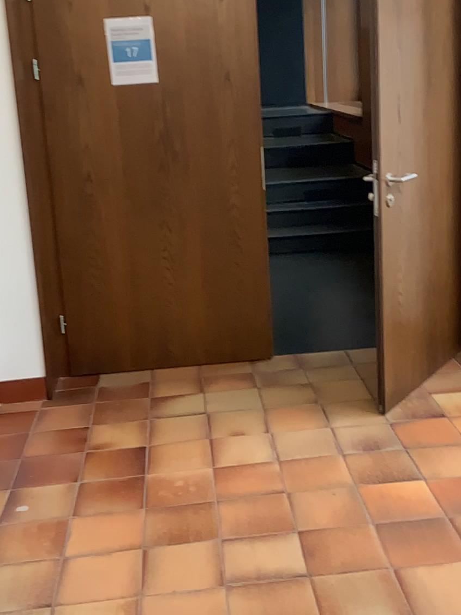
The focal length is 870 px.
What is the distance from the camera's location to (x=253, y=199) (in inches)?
167

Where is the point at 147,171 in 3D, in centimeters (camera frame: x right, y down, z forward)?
(-40, -66, 415)

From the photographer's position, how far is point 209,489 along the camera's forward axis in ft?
10.4

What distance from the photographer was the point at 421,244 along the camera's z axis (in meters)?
3.93

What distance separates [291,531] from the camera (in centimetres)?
287

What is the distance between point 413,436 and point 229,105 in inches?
69.1

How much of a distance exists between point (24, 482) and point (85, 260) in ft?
4.22

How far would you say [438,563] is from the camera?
2634 millimetres

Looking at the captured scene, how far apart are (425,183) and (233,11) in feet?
3.95

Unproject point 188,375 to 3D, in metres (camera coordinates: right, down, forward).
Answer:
(-0.20, 0.33, 4.30)

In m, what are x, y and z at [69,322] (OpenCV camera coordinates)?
(-0.79, 0.07, 4.33)

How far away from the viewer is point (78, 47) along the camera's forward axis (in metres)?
3.97

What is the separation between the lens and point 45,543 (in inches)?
114

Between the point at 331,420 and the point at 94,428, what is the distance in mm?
1008

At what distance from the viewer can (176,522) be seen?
296cm

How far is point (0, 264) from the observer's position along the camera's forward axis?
3938mm

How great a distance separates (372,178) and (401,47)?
0.55m

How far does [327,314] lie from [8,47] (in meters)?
1.98
